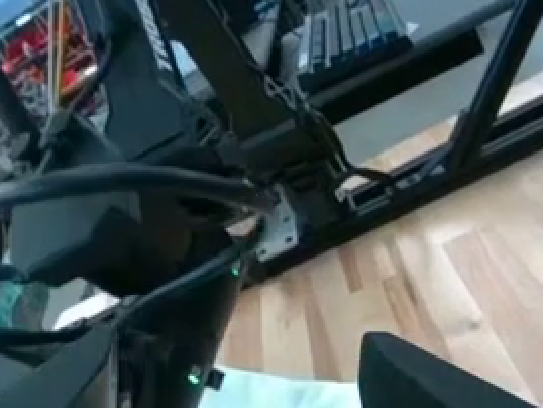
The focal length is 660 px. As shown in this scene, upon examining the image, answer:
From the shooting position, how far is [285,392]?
0.470 m

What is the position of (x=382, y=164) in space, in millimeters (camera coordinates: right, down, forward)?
(124, -44, 782)

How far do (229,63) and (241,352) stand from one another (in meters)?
0.255

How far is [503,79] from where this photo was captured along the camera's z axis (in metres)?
0.627

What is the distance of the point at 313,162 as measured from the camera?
65.3 cm

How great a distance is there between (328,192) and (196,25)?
21.7cm

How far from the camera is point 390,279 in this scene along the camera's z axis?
1.890 ft

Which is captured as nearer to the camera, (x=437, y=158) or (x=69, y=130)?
(x=69, y=130)

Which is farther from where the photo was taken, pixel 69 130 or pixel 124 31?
pixel 124 31

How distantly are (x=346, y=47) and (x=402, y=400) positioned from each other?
0.901 meters

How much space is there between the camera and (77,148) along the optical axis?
0.950 ft

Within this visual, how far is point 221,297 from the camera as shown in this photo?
32.5 cm

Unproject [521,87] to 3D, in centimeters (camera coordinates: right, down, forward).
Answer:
(27.2, -12.7, 77.3)

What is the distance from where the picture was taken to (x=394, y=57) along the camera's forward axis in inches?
36.29

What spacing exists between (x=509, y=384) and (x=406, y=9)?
809mm

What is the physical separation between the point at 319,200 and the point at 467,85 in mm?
321

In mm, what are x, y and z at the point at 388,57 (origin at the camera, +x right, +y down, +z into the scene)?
(153, -196, 924)

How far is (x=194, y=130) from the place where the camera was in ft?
1.168

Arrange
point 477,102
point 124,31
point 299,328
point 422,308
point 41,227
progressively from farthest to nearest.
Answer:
point 477,102
point 299,328
point 422,308
point 124,31
point 41,227

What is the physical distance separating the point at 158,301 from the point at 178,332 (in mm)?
18

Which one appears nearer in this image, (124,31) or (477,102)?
(124,31)

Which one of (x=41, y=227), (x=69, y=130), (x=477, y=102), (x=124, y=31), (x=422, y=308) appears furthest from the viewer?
(x=477, y=102)

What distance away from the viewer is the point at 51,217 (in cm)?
26.4
